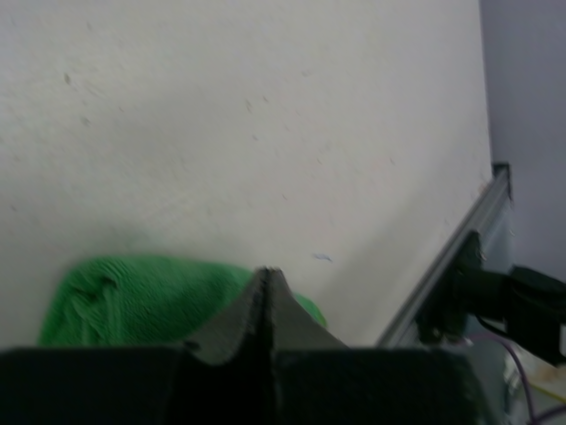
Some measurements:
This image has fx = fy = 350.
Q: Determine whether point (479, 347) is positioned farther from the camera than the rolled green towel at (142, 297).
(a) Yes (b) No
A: a
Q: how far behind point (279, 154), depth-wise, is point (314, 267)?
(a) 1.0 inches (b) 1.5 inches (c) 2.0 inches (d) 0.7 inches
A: b
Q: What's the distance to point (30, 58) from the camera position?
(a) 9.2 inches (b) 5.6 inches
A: b
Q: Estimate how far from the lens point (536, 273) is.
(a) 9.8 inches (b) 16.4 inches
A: b
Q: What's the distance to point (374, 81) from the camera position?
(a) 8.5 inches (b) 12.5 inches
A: b
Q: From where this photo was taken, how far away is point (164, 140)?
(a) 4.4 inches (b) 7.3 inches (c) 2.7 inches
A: b
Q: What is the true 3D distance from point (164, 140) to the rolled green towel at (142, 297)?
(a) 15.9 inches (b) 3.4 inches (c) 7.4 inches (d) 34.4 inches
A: b
